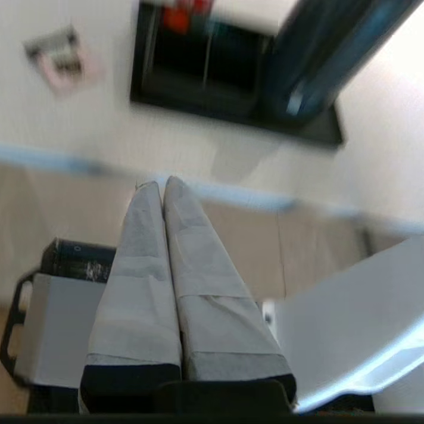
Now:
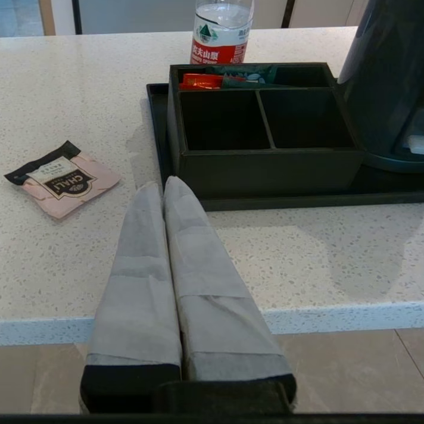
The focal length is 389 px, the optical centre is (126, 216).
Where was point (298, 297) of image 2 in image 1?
[190, 172]
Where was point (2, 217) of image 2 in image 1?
[20, 76]
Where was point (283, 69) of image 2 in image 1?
[232, 27]
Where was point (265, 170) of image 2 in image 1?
[195, 93]
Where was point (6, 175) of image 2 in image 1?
[24, 45]
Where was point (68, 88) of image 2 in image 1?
out of view
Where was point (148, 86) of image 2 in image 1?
out of view
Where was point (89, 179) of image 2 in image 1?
[83, 68]
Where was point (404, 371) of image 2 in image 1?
[272, 254]
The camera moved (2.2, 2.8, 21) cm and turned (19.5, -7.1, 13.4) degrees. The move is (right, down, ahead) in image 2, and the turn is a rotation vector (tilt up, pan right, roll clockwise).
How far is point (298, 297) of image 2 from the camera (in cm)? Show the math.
In image 1: (190, 172)
Lens distortion: small
Without the rotation = (190, 172) rotated by (-19.5, 7.1, -13.4) degrees = (245, 285)
Parallax in x = 245 − 298 = -53 px
Pixels from centre = 245 − 126 = 119 px
Depth = (focal length × move right − pixels from centre × move ahead) ÷ parallax = (389 × 2.2 − 119 × 21) ÷ (-53) = (855.8 − 2499) ÷ (-53) = -1643.2 ÷ (-53) = 31.0 cm
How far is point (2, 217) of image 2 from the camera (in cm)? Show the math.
In image 1: (20, 76)
Lens distortion: small
Without the rotation = (20, 76) rotated by (-19.5, 7.1, -13.4) degrees = (62, 235)
Parallax in x = 62 − 2 = 60 px
Pixels from centre = 62 − 126 = -64 px
Depth = (focal length × move right − pixels from centre × move ahead) ÷ parallax = (389 × 2.2 − (-64) × 21) ÷ 60 = (855.8 − (-1344)) ÷ 60 = 2199.8 ÷ 60 = 36.7 cm
